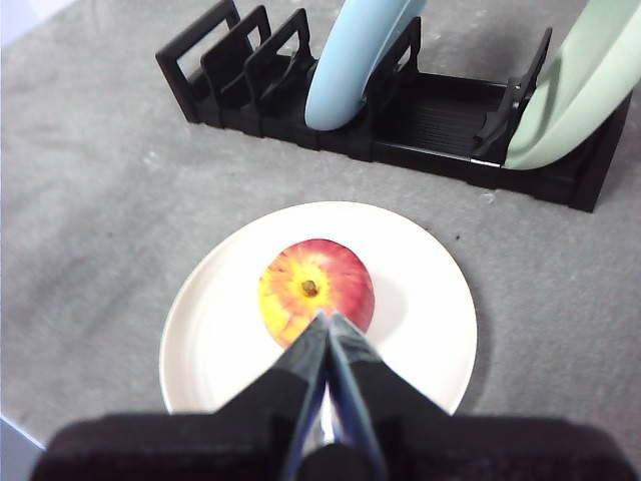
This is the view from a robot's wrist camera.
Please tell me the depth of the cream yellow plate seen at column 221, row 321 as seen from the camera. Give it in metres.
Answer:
The distance from the camera to the cream yellow plate seen at column 221, row 321 is 0.321 m.
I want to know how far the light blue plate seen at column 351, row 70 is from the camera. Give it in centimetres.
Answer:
Measured from the camera, the light blue plate seen at column 351, row 70 is 30.6 cm away.
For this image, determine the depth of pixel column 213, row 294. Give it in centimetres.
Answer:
Pixel column 213, row 294 has a depth from the camera of 32.9 cm.
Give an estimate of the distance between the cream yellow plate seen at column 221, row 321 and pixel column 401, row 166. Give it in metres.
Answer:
A straight line from the cream yellow plate seen at column 221, row 321 to pixel column 401, row 166 would be 0.200 m long.
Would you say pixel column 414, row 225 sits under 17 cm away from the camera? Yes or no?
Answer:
No
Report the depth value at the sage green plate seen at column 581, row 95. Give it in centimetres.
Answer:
The sage green plate seen at column 581, row 95 appears at a camera distance of 23.5 cm.
